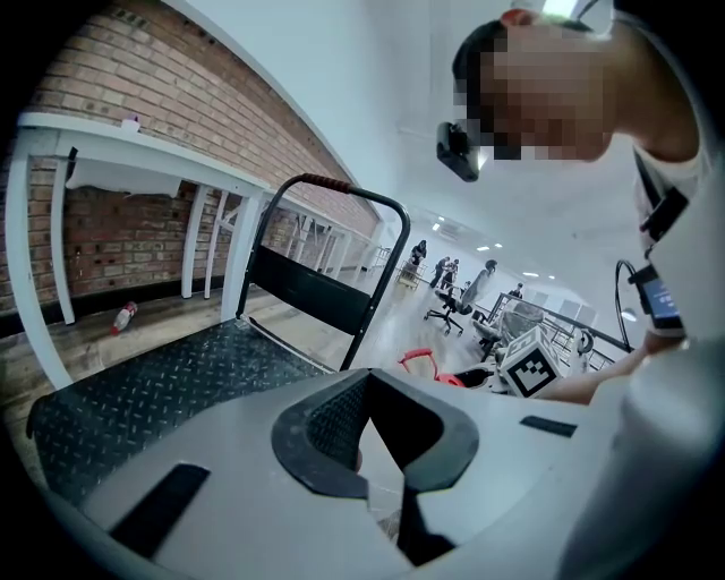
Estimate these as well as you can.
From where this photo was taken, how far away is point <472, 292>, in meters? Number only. 2.088
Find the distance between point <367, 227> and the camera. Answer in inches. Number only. 140.6
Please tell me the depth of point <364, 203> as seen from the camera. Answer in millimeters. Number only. 2828
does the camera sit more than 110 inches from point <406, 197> Yes.
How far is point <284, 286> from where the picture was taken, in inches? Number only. 21.1
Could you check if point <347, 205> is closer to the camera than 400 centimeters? Yes.
